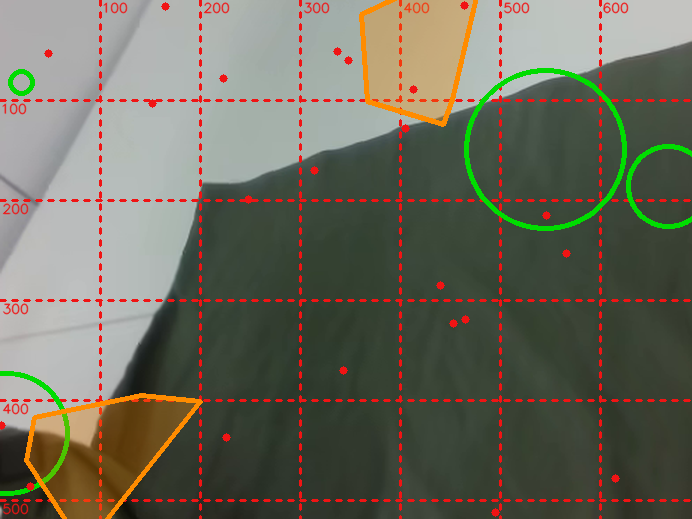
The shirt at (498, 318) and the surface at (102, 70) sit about 32 inches from each other.
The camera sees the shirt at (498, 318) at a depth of 17 inches.
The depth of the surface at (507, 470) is 15 inches.
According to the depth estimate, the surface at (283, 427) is 19 inches from the camera.
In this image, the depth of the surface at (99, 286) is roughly 30 inches.
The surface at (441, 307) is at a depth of 18 inches.
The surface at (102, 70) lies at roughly 43 inches from the camera.
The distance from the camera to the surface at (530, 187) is 19 inches.
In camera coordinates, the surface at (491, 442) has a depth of 15 inches.
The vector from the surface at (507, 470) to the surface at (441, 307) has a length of 4 inches.
